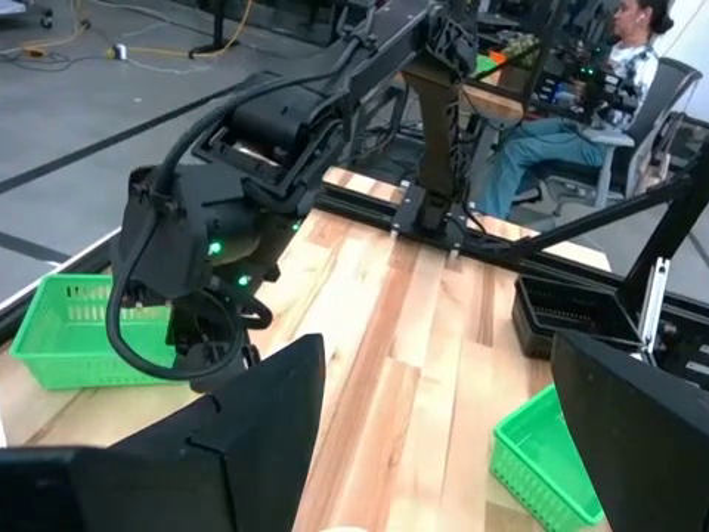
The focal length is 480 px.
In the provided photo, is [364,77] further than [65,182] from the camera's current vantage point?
No

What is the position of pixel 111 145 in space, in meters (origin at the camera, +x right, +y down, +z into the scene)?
(-1.331, -0.662, 2.747)

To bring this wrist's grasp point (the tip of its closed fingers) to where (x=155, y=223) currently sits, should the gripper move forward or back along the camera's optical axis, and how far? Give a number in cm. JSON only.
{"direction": "forward", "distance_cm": 19.1}

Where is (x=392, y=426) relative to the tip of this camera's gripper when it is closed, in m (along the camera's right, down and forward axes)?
(0.021, 0.148, 0.390)

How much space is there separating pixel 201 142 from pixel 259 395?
27.0 cm

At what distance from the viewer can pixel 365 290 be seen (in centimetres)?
68.3

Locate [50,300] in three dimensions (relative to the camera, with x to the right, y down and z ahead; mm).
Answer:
(-297, 34, 494)

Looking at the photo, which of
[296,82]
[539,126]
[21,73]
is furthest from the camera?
[21,73]

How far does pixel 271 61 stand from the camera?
4.713 metres

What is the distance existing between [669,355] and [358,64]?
784 mm

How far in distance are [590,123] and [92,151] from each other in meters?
2.521

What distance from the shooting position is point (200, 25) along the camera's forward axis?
5235 mm

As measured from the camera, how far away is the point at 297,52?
5143 millimetres

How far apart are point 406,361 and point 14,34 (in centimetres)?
451.2

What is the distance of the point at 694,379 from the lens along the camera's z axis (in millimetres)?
822

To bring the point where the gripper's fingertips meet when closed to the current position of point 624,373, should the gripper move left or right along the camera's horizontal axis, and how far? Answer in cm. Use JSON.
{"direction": "right", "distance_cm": 2.7}

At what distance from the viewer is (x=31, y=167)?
2389 millimetres

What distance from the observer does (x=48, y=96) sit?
10.088ft

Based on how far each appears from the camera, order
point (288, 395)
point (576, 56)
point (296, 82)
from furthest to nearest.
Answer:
point (576, 56), point (296, 82), point (288, 395)

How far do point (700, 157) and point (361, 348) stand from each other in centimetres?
57.8

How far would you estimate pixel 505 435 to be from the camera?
1.547 ft

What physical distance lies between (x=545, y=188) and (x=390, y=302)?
2.255m

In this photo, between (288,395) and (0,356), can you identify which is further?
(0,356)

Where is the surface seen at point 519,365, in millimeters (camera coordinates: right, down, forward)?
(219, 132, 616)

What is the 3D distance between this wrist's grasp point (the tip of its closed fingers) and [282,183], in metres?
0.232

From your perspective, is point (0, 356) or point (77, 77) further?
point (77, 77)

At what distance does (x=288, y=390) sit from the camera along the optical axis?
0.081 metres
